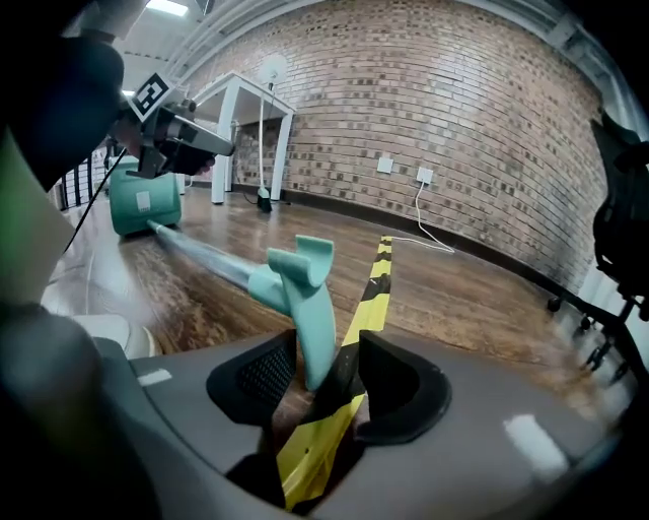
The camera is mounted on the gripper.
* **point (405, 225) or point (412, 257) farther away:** Point (405, 225)
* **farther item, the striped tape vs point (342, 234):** Point (342, 234)
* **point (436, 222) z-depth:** 0.829 m
